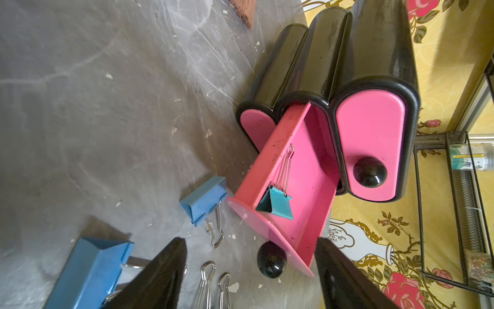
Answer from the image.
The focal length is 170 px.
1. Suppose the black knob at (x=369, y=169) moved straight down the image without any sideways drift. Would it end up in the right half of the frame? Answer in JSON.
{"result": "yes"}
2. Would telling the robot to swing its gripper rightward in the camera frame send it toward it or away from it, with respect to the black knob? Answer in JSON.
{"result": "toward it"}
